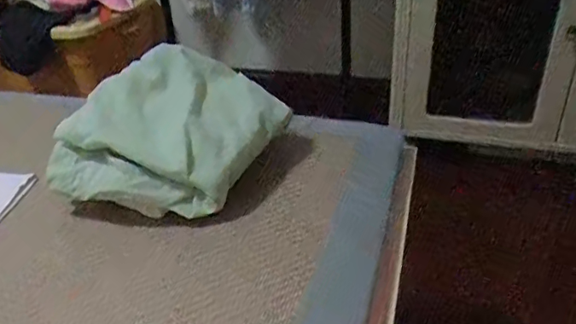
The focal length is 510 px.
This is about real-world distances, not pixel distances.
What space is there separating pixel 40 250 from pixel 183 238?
15.0 cm

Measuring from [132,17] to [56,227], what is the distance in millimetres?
1282

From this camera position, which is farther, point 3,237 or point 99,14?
point 99,14

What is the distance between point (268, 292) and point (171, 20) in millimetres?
1560

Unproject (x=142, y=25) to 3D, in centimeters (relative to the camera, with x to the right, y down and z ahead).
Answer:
(-48.1, -45.3, 170.1)

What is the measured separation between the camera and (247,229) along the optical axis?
539 millimetres

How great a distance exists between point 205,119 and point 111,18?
127.9 cm

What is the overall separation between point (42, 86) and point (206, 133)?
1.521 meters

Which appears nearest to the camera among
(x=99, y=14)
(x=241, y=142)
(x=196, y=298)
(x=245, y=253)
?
(x=196, y=298)

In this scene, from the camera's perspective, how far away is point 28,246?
1.791 feet

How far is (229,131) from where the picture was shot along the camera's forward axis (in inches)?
22.82

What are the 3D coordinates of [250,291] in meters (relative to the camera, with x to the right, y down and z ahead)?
(-0.035, 0.119, 0.473)

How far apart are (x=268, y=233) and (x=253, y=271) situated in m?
0.052

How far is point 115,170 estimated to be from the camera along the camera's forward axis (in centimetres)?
55.4

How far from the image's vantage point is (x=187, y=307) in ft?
1.500

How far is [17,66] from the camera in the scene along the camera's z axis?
1871 millimetres

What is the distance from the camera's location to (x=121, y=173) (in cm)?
55.4

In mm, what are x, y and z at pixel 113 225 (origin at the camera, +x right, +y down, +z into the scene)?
(-196, 71, 575)

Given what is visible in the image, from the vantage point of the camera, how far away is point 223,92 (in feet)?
2.014

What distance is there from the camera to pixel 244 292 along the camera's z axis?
47.1cm

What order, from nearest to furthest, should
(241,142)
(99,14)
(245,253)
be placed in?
(245,253) < (241,142) < (99,14)

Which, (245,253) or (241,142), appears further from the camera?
(241,142)

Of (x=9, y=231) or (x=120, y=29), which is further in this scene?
(x=120, y=29)
